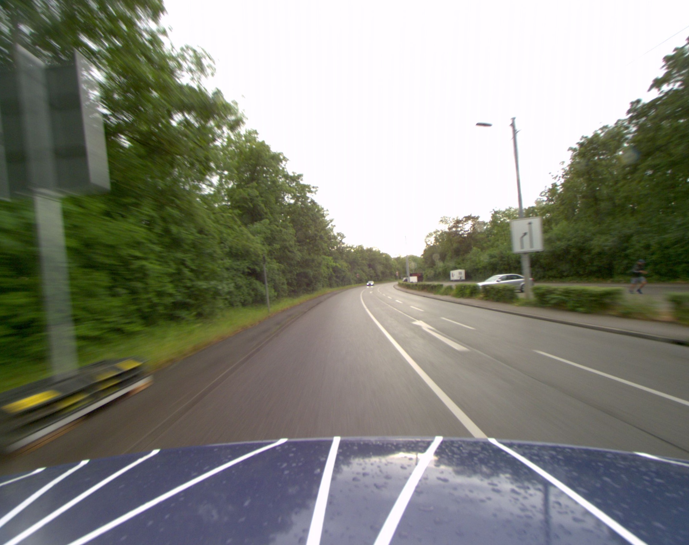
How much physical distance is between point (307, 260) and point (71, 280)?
27.7 metres

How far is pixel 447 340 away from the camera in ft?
26.9

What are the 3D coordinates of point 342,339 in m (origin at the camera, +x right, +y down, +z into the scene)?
(-0.06, 1.96, 8.70)

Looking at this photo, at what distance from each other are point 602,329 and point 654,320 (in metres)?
1.37

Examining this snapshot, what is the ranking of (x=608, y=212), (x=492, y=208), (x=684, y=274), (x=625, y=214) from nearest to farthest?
(x=684, y=274) < (x=625, y=214) < (x=608, y=212) < (x=492, y=208)

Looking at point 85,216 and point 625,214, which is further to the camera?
point 625,214

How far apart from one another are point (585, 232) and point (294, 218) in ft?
102

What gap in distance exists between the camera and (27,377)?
522 centimetres

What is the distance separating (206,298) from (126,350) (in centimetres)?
436

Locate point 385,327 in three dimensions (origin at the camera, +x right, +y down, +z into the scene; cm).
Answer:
(147, 198, 1078)

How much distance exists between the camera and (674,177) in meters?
31.1

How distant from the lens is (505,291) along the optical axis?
15696mm

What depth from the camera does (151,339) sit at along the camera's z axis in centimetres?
887

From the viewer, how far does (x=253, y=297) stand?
18554mm

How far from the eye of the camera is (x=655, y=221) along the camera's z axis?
26.5 metres

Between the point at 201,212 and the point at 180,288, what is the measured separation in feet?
9.31

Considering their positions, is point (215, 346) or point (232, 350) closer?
point (232, 350)

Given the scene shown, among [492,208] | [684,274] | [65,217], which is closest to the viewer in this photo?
[65,217]

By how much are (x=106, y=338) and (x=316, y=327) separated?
624 centimetres

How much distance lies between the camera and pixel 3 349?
4888 millimetres

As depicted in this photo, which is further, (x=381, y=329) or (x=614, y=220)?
(x=614, y=220)

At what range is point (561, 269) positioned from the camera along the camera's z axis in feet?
124

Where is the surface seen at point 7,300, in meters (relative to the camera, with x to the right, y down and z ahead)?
(-6.26, 0.53, 5.43)
